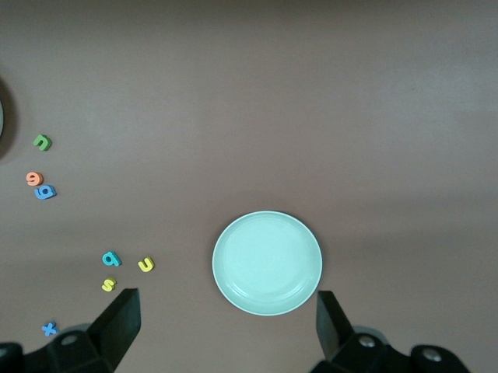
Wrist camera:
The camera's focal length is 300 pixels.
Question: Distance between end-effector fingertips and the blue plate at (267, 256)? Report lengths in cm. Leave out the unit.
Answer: 40.7

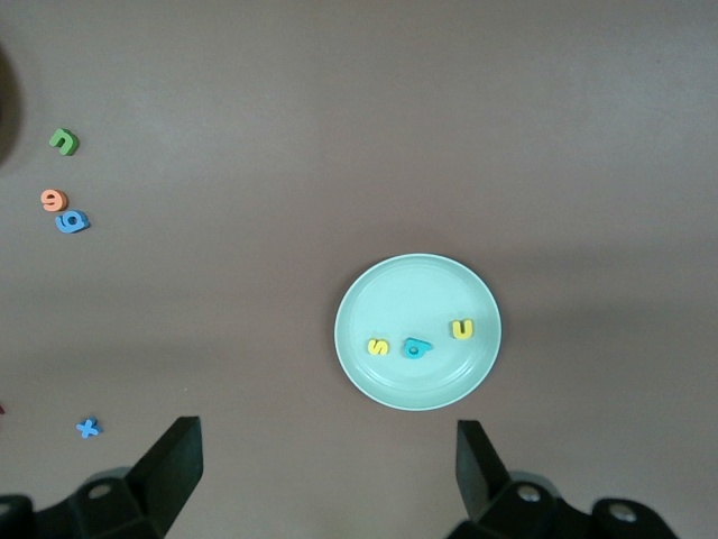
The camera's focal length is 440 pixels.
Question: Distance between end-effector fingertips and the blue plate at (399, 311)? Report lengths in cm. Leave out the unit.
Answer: 37.4

